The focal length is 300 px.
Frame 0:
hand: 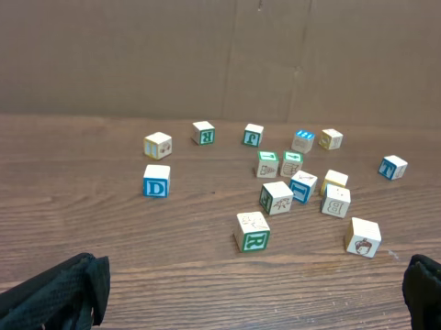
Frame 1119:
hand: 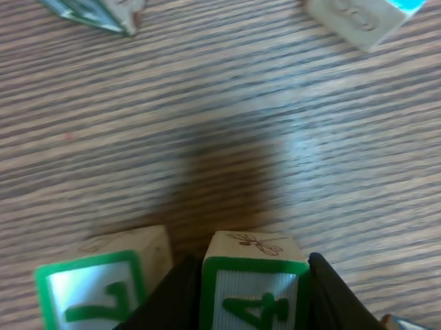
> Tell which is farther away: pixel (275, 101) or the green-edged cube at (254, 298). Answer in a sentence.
Pixel (275, 101) is the more distant one.
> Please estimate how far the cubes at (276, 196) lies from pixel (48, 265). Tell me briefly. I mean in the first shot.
About 24.9 cm apart.
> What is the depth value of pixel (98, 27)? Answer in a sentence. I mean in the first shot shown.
I'd say 52.8 cm.
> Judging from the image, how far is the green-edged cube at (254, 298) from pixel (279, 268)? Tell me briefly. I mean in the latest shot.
Roughly 1.0 cm.
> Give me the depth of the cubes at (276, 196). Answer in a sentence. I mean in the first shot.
I'd say 36.7 cm.
